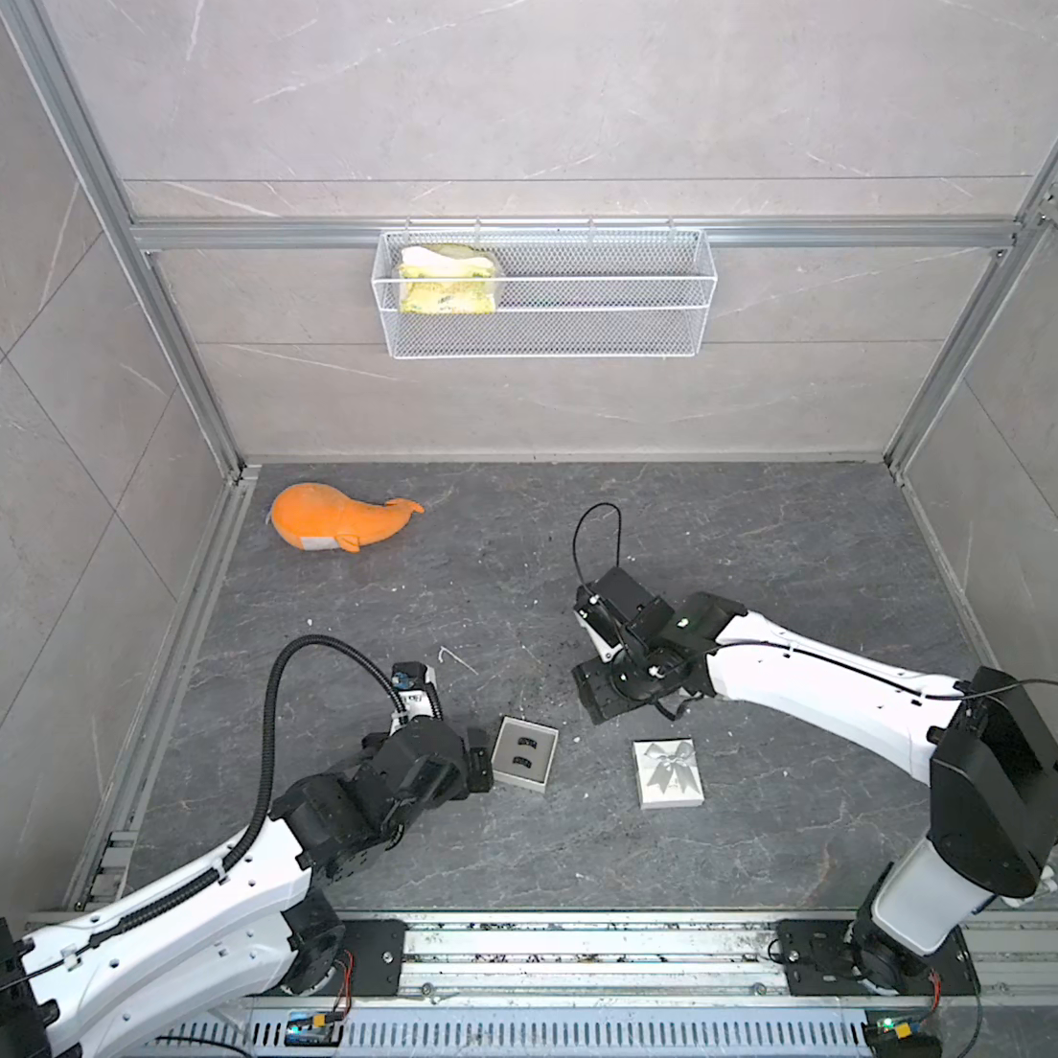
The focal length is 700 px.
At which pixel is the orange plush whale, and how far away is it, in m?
(318, 517), 1.056 m
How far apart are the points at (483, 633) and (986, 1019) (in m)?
0.702
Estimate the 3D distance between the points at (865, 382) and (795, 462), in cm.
17.3
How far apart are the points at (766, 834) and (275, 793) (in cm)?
60.3
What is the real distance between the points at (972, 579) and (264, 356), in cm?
117.5
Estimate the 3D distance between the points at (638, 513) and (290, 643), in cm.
64.8
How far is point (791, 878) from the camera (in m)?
0.807
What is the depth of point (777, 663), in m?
0.548
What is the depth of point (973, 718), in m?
0.504
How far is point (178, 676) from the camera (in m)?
0.994
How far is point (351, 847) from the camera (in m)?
0.566
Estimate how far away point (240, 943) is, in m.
0.600
